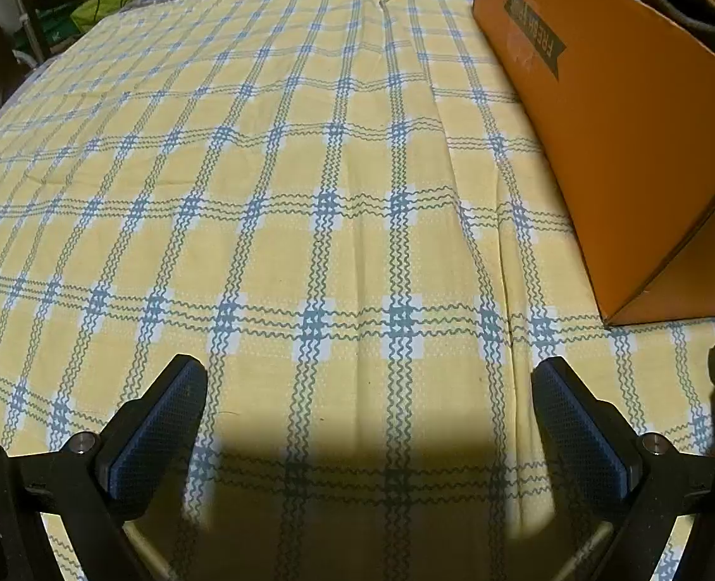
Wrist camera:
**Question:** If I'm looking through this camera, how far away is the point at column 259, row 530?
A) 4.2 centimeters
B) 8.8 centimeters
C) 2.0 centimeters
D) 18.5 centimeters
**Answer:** B)

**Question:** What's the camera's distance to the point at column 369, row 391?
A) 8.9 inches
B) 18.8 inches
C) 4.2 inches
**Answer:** C)

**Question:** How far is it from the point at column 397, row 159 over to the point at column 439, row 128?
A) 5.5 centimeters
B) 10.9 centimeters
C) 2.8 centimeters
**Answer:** C)

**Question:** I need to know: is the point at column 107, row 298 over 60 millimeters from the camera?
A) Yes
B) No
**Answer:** A)

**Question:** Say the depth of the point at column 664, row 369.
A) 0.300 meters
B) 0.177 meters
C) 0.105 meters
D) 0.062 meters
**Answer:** C)

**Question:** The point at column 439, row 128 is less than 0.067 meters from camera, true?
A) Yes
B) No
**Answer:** B)

